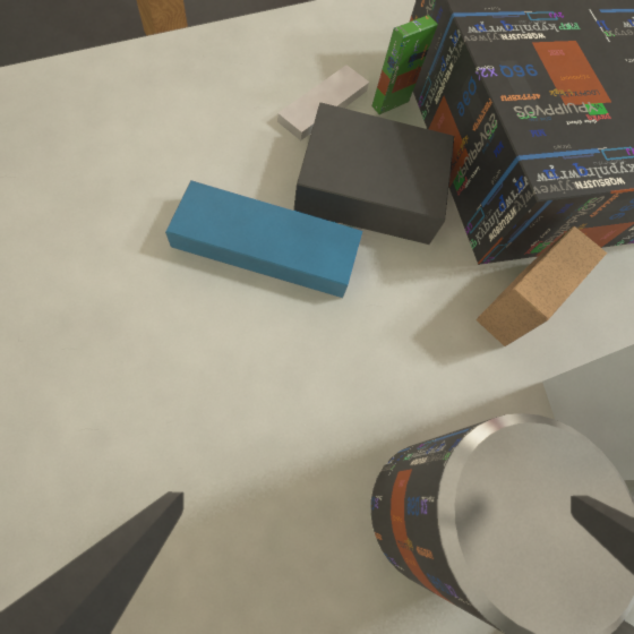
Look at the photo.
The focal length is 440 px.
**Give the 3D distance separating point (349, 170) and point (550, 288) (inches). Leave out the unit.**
5.7

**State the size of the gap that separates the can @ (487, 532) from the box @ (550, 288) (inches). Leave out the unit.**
3.1

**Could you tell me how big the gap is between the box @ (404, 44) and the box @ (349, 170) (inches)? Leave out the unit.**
1.4

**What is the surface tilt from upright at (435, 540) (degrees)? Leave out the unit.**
0

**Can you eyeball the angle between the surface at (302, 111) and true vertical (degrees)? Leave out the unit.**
90

